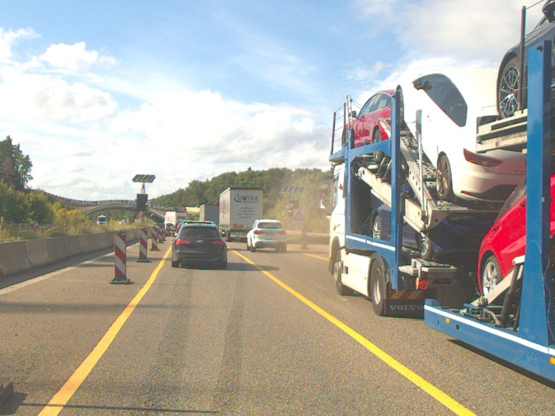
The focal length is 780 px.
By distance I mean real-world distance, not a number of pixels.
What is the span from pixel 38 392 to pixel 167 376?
1385 mm

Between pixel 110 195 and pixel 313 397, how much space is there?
41.8ft

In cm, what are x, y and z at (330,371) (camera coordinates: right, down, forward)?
(55, 162, 812)

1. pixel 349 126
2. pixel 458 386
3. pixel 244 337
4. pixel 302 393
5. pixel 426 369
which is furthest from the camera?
pixel 349 126

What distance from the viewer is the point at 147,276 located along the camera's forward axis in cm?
2069

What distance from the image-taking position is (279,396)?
270 inches

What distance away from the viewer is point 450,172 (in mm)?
11426

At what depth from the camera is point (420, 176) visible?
12.0m

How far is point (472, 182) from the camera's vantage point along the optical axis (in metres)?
10.6

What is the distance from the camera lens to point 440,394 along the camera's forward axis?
23.3 ft

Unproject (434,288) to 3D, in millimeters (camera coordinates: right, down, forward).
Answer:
(2457, 1207, 12378)

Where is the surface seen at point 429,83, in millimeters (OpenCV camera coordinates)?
(2368, -1857, 12377)

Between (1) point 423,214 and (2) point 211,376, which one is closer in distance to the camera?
(2) point 211,376

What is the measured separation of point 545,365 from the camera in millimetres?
7276

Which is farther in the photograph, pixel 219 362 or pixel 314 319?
pixel 314 319

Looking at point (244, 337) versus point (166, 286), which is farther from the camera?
point (166, 286)

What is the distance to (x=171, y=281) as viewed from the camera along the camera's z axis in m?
19.1

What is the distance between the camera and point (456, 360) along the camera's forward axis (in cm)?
898

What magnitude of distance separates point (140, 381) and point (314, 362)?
209 centimetres

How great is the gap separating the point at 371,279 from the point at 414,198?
2.61 meters

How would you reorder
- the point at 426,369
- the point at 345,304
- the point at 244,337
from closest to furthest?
the point at 426,369 < the point at 244,337 < the point at 345,304

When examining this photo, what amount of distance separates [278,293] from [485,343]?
8431 millimetres

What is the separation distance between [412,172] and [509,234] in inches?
108
